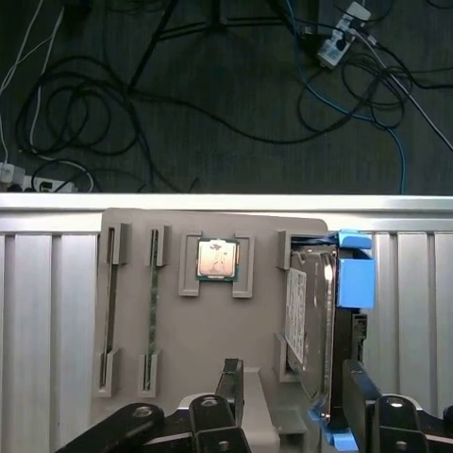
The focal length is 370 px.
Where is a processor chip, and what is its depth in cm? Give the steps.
Position in the image: (217, 254)
Edges: (218, 239), (218, 280)
Apparent size = 280 − 239 = 41 px
True size ≈ 3.7 cm
Depth = focal length × true size ÷ apparent size = 370 × 3.7 ÷ 41 = 33.4 cm
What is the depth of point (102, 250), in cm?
31.2
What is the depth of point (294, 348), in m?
0.278
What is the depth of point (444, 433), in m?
0.105
